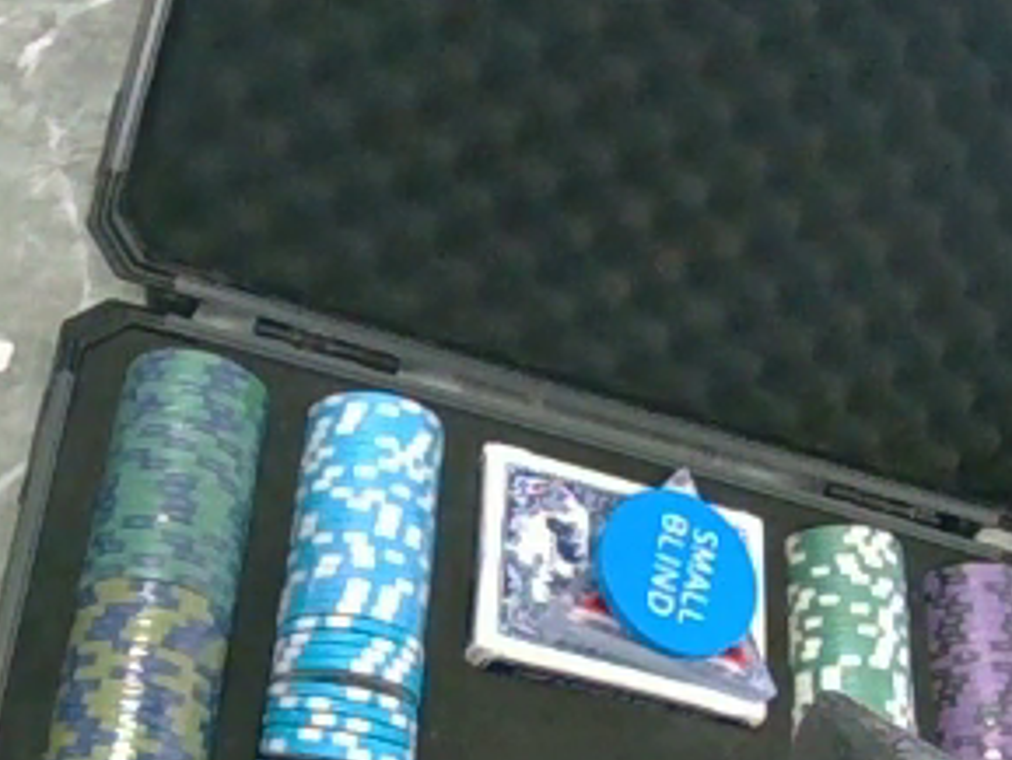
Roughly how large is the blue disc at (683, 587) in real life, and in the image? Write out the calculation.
Physical size ≈ 4.8 cm
Endpoints: (638, 496), (716, 652)
Size in the image = √((716 - 638)² + (652 - 496)²) = 174 px
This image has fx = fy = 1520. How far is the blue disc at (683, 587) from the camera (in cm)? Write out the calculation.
Depth = focal length · physical size / size in the image = 1520 · 4.8 / 174 = 41.9 cm
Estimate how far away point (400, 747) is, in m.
0.378
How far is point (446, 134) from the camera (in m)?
0.443
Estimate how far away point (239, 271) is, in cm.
43.4
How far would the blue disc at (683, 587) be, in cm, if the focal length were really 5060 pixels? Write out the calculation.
Depth = focal length · physical size / size in the image = 5060 · 4.8 / 174 = 139.6 cm
